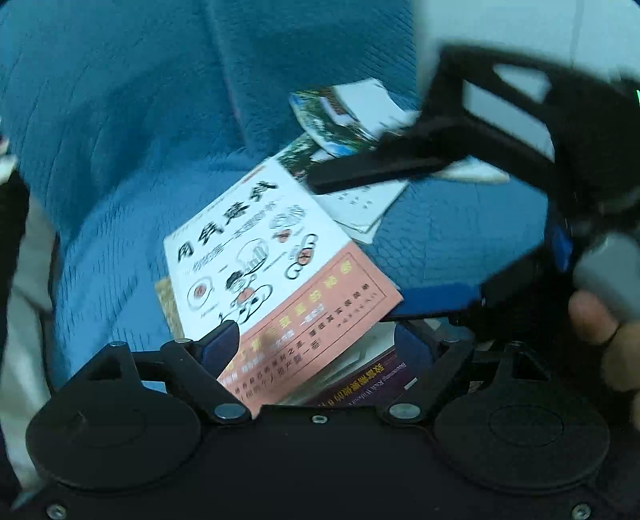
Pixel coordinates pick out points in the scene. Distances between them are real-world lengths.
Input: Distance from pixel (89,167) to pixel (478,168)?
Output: It comes to 59.9cm.
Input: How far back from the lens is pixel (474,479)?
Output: The depth is 3.8cm.
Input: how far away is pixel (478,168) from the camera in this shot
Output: Somewhere near 40.8cm.
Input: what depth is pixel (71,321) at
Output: The depth is 29.2cm.
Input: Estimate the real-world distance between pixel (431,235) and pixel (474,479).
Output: My estimate is 32.3cm.
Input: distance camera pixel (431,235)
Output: 33.7cm.
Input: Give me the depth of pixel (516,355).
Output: Roughly 8.2cm.
